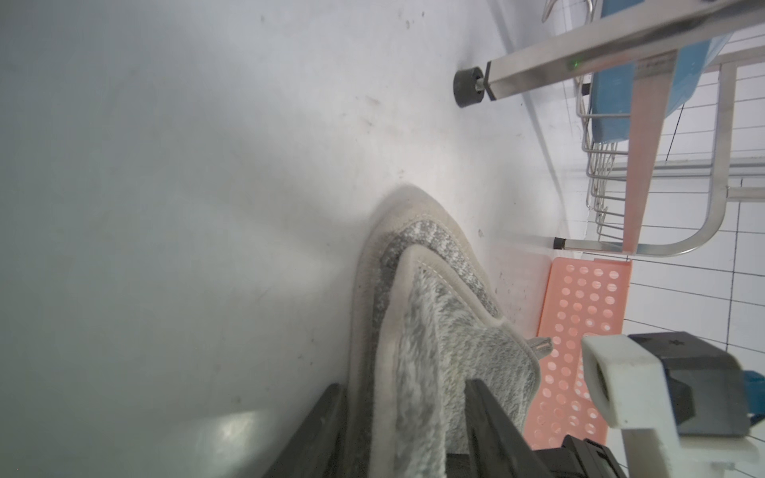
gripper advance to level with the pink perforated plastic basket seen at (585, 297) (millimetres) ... 187
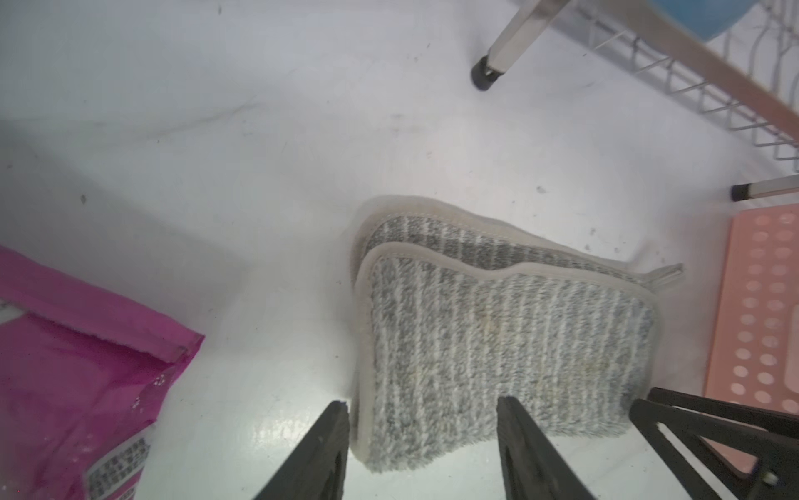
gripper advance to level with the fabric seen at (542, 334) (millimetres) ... 83
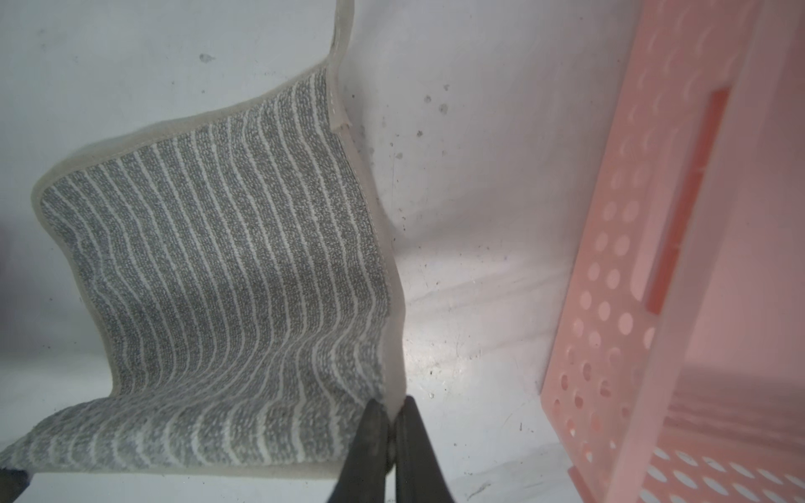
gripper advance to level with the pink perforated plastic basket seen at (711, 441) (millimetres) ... 41
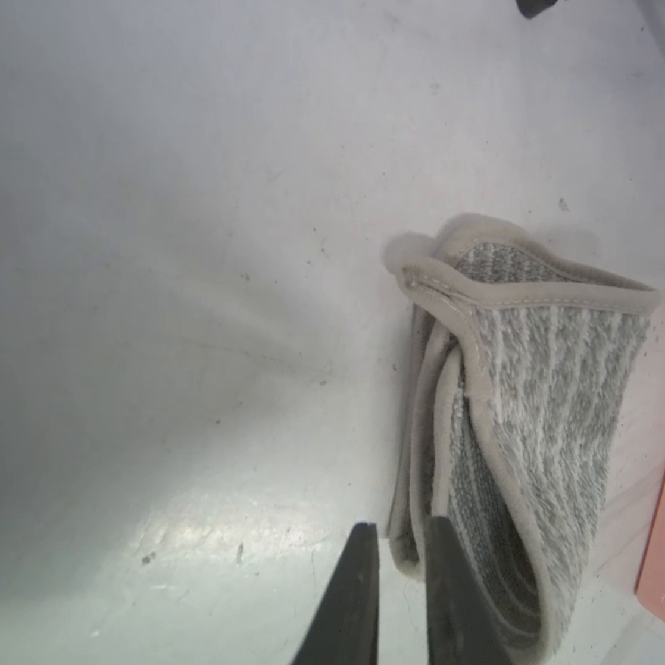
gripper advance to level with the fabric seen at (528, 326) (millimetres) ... 65
